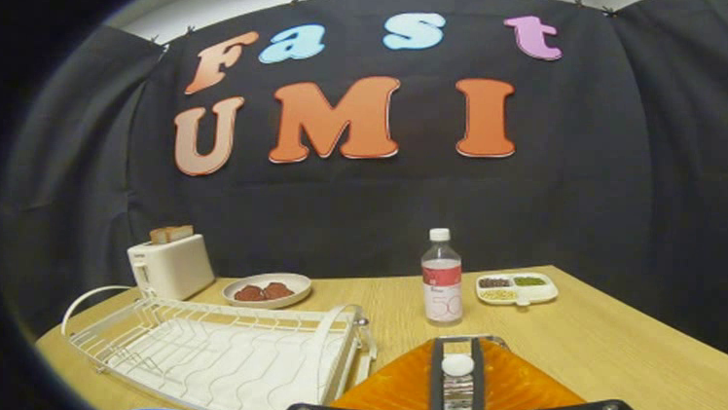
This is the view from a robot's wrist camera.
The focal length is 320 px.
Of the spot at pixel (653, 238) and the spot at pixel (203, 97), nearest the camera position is the spot at pixel (653, 238).
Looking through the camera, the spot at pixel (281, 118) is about 820 mm away.
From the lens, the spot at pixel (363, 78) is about 784 mm away.
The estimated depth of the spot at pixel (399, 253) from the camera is 771 mm.
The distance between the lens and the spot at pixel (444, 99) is 749 mm.
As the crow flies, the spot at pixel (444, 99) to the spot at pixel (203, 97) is 735 mm.
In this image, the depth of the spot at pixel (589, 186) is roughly 685 mm.
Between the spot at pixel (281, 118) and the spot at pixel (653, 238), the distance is 1133 mm.
